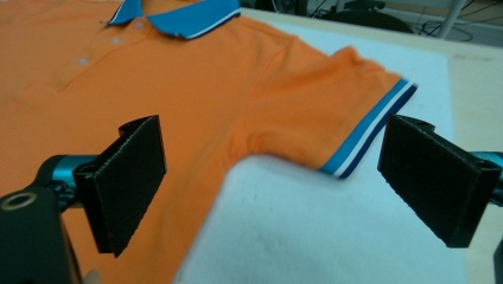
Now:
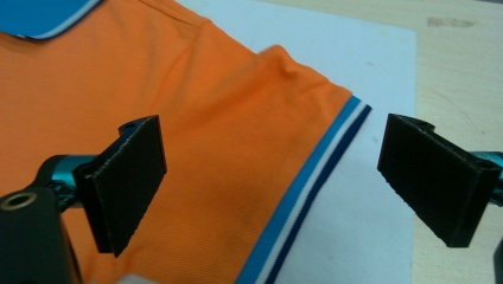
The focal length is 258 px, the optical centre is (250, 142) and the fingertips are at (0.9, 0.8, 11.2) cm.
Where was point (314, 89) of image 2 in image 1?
[375, 71]
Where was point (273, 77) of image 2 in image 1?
[344, 64]
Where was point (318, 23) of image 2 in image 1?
[373, 45]
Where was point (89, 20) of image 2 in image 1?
[214, 33]
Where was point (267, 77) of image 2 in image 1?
[340, 64]
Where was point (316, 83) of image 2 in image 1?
[377, 68]
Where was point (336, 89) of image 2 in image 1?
[390, 73]
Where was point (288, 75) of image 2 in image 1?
[357, 63]
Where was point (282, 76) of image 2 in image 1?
[352, 63]
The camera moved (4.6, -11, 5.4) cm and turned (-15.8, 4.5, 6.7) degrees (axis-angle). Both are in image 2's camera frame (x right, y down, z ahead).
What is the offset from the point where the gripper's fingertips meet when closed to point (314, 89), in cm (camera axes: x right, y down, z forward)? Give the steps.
Match in image 1: (375, 71)
Lens distortion: small
Corrected for the turn = (375, 71) rotated by (15.8, -4.5, -6.7) degrees = (351, -25)
Disparity in y = -25 − 89 = -114 px
Pixels from centre = -25 − 142 = -167 px
Depth = (focal length × move down − pixels from centre × move ahead) ÷ disparity = (258 × (-11) − (-167) × 5.4) ÷ (-114) = (-2838 − (-901.8)) ÷ (-114) = -1936.2 ÷ (-114) = 17.0 cm
Right of the camera = (x − centre x) × depth ÷ focal length = (314 − 250) × 17.0 ÷ 258 = 4.2 cm
Down from the camera = (y − centre y) × depth ÷ focal length = (89 − 142) × 17.0 ÷ 258 = -3.5 cm
From the fingertips = (right, down, depth) − fingertips = (4.2, -3.5, 17.0) − (0.9, 0.8, 11.2) = (3.3, -4.3, 5.8) cm
Between the fingers? no
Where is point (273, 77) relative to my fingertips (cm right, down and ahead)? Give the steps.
Match in image 1: (344, 64)
Lens distortion: small
Corrected for the turn = (344, 64) rotated by (15.8, -4.5, -6.7) degrees = (318, -31)
Disparity in y = -31 − 77 = -108 px
Pixels from centre = -31 − 142 = -173 px
Depth = (focal length × move down − pixels from centre × move ahead) ÷ disparity = (258 × (-11) − (-173) × 5.4) ÷ (-108) = (-2838 − (-934.2)) ÷ (-108) = -1903.8 ÷ (-108) = 17.6 cm
Right of the camera = (x − centre x) × depth ÷ focal length = (273 − 250) × 17.6 ÷ 258 = 1.6 cm
Down from the camera = (y − centre y) × depth ÷ focal length = (77 − 142) × 17.6 ÷ 258 = -4.4 cm
From the fingertips = (right, down, depth) − fingertips = (1.6, -4.4, 17.6) − (0.9, 0.8, 11.2) = (0.7, -5.2, 6.4) cm
Between the fingers? no
